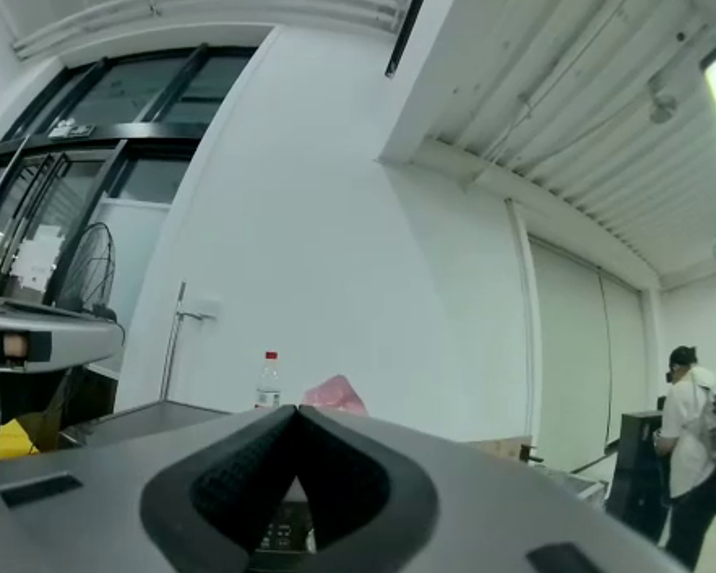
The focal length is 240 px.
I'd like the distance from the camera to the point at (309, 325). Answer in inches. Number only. 43.5
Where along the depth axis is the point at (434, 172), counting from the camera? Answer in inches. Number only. 67.3
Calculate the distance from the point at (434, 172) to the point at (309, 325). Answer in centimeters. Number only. 141.2
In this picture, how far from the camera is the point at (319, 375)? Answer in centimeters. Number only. 105.3
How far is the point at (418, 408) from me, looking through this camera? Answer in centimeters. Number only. 116.0
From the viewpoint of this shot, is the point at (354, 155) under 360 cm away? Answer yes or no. Yes.
